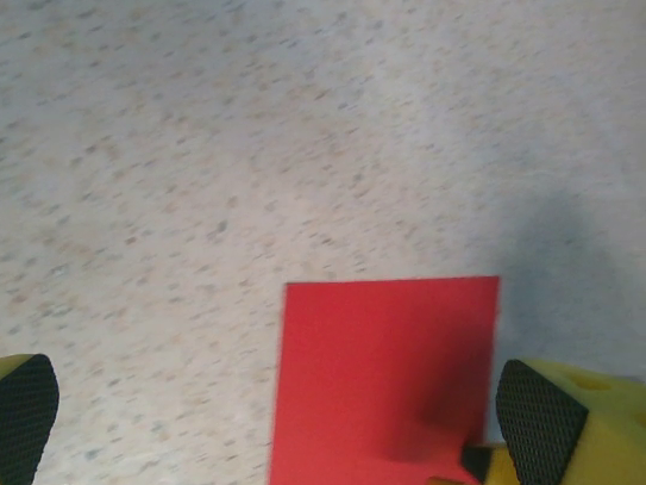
Q1. Current distance from fingertips to the sheet near (382, 378), in inches?
A1. 8.0 inches

